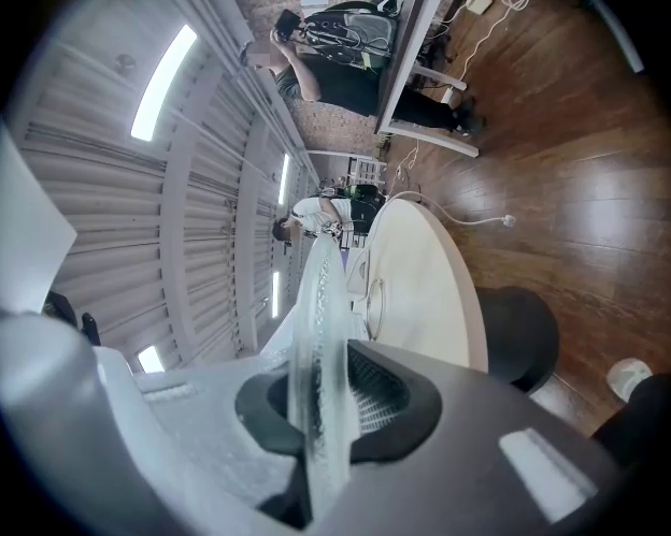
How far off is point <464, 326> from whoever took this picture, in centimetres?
11.1 centimetres.
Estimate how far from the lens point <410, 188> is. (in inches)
76.5 inches.
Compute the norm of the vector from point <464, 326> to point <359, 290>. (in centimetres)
48.2 centimetres.
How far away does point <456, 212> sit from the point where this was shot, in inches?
40.4 inches.
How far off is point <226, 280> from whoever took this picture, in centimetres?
265.9 centimetres.
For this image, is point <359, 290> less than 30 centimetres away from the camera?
No.
